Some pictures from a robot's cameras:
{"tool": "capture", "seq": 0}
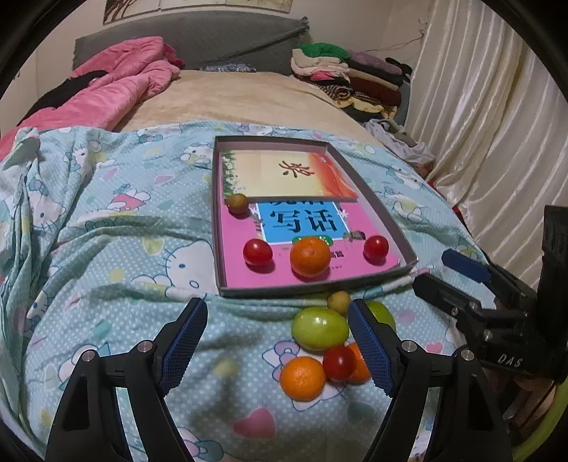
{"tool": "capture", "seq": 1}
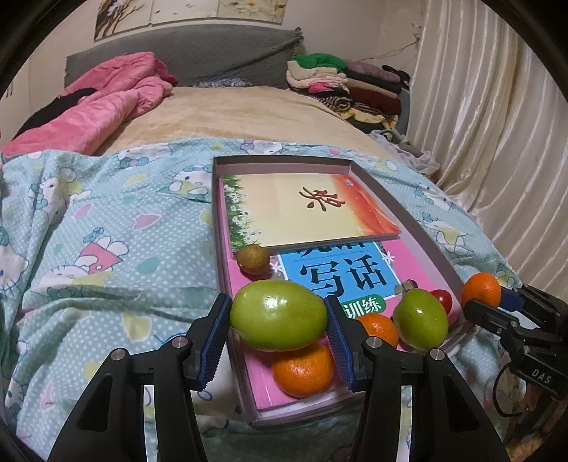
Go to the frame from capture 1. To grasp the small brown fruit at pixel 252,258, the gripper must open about 2.7 centimeters.
